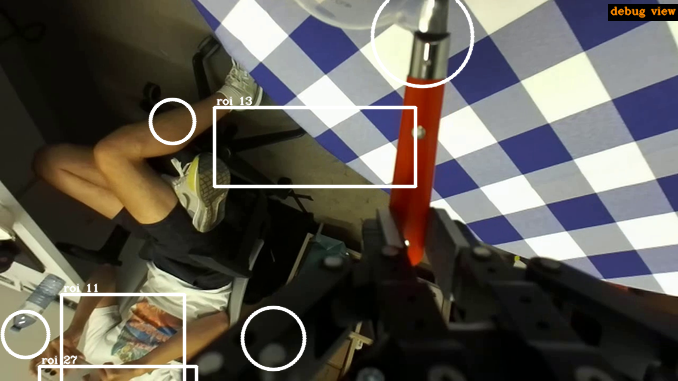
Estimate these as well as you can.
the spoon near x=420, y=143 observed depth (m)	0.15
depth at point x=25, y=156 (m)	2.18
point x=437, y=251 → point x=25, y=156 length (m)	2.71
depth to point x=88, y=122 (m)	2.11
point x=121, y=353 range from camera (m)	1.44
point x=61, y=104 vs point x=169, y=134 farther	point x=61, y=104
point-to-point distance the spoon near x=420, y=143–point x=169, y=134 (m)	1.07
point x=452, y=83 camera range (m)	0.30
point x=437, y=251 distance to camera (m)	0.15
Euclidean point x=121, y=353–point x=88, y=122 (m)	1.30
